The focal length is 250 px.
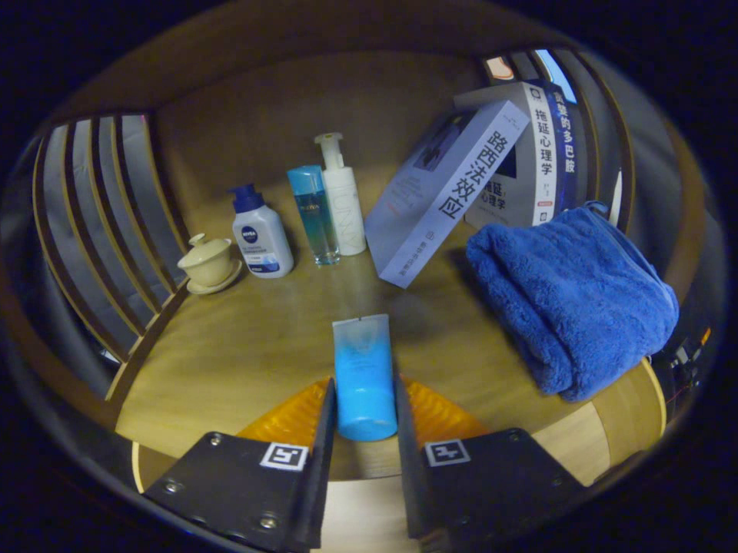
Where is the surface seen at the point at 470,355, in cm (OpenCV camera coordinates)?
(7.5, 6.7, 16.8)

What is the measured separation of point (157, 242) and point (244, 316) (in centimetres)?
20.0

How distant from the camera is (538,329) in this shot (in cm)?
13.1

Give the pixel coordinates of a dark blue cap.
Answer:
(247,200)

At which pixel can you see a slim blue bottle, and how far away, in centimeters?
(315, 215), 28.9 centimeters

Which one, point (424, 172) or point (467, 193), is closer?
point (467, 193)

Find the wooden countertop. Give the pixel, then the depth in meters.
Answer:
(235, 361), 0.187 meters

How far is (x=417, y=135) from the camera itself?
0.32 metres

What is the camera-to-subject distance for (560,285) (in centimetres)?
13.2

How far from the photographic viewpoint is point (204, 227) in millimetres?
339

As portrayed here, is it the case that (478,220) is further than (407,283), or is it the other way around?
(478,220)

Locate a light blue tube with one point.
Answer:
(363, 369)

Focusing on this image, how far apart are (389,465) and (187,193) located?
0.45 m

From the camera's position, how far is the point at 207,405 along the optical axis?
0.14 metres

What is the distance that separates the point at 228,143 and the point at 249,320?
288 millimetres

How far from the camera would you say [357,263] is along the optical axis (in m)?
0.32

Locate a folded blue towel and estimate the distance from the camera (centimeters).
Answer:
(570, 292), 12.5 centimeters

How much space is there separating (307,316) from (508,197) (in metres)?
0.28

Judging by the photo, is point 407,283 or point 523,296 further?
point 407,283

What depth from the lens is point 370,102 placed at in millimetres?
275

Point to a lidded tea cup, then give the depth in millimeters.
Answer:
(208, 260), 269 millimeters

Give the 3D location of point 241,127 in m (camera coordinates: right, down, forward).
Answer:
(-0.180, -0.248, 0.261)

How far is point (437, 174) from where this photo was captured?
22.3 cm
